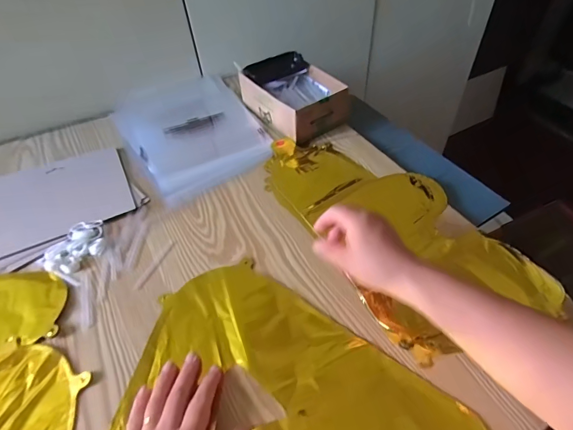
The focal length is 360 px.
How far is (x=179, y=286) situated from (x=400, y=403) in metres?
0.29

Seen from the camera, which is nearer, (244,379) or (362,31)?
(244,379)

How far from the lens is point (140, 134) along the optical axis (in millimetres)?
674

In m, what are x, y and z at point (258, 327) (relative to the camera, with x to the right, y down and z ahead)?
(-0.030, 0.128, 0.409)

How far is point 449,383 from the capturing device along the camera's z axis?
1.179ft

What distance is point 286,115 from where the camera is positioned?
603 millimetres

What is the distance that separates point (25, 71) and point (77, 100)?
86 mm

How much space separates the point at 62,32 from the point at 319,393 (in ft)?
2.30

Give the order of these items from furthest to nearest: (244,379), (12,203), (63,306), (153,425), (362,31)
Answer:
(362,31) > (12,203) > (63,306) > (244,379) > (153,425)

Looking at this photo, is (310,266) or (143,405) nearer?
(143,405)

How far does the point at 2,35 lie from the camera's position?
588 mm

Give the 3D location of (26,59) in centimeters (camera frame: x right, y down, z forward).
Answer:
(-43.3, -26.0, 62.4)

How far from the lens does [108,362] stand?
40.1 centimetres

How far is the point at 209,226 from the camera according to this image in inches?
20.59

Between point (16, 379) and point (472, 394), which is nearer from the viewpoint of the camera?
point (472, 394)

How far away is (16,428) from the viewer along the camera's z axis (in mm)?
364

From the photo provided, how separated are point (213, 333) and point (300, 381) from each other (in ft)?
0.38

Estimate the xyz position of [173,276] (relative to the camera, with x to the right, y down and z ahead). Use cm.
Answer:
(-14.5, 7.9, 47.1)

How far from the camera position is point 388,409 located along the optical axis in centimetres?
34.5

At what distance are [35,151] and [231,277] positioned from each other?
1.561 feet

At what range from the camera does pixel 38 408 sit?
37.4 centimetres

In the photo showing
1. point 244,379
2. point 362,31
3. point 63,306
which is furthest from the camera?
point 362,31
